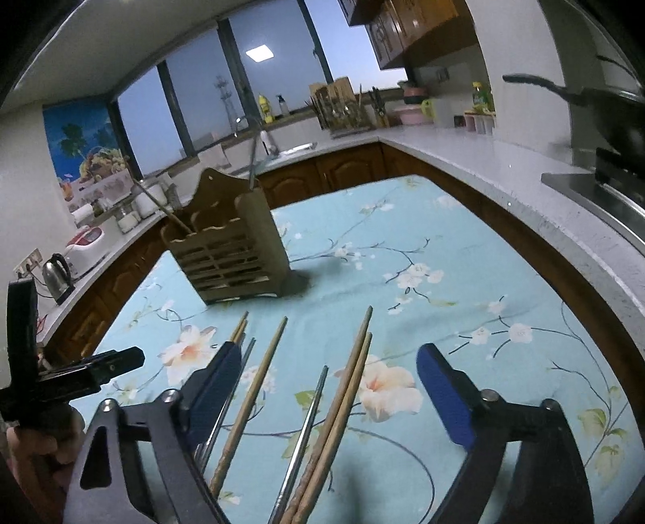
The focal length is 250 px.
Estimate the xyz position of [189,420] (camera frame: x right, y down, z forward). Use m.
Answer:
(-0.043, 0.045, 0.059)

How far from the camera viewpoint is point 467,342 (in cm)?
18.9

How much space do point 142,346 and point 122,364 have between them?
0.742ft

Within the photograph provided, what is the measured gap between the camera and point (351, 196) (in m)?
0.558

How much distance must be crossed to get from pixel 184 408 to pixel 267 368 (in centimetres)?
17.8

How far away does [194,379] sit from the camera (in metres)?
0.077

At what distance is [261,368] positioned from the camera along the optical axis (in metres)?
0.234

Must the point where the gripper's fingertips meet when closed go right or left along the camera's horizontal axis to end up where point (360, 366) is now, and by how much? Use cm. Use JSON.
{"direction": "right", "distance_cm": 2.7}

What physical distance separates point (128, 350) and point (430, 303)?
0.954 feet

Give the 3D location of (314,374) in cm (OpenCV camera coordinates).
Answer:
(-1.2, 8.8, 21.3)

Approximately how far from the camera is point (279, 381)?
21.6 cm

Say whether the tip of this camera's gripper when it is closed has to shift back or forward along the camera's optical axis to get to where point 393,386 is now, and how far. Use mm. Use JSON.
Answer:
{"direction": "forward", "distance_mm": 53}

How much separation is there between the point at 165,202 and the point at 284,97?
126.4 cm

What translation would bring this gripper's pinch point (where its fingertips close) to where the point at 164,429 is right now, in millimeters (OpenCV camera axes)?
(-49, 8, -79)

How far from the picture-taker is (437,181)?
55.6 centimetres

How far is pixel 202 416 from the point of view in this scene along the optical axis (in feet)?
0.219

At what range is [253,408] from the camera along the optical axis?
0.197 metres

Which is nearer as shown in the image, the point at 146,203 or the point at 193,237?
the point at 193,237

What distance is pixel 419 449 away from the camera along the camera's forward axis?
0.436 feet

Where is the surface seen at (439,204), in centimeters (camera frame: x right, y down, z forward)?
(20.7, -13.5, 41.5)

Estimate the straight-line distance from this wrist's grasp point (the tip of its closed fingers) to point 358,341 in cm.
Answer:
10.8

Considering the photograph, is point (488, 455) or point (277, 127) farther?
point (277, 127)

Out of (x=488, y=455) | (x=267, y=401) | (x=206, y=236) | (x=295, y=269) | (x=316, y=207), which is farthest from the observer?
(x=316, y=207)

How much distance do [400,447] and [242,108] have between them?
7.192ft

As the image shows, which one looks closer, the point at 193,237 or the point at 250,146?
the point at 193,237

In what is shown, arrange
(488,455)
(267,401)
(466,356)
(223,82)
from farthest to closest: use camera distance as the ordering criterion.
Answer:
(223,82) > (267,401) > (466,356) > (488,455)

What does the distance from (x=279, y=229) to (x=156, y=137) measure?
2.200 meters
